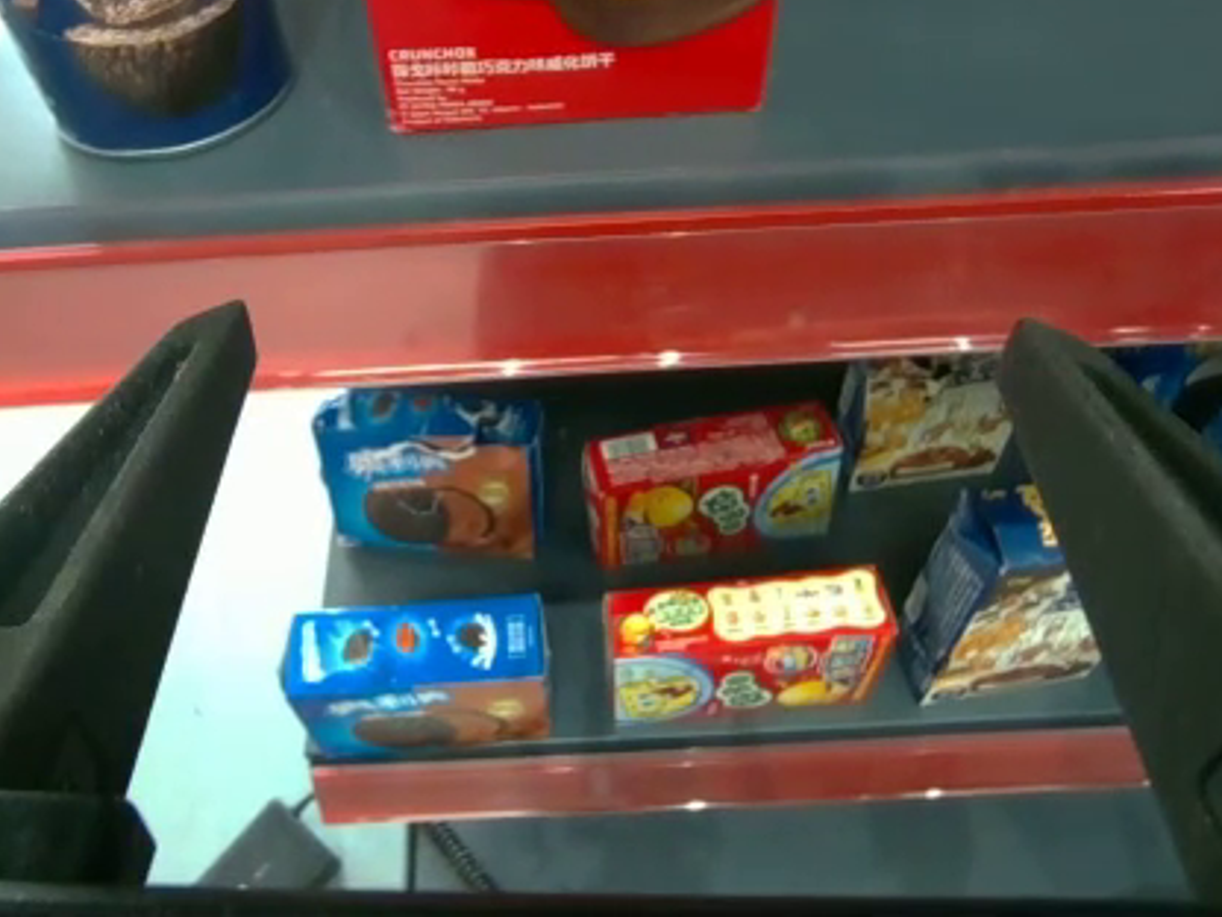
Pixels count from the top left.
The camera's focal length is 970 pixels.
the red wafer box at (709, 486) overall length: 15 centimetres
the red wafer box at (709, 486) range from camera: 57 centimetres
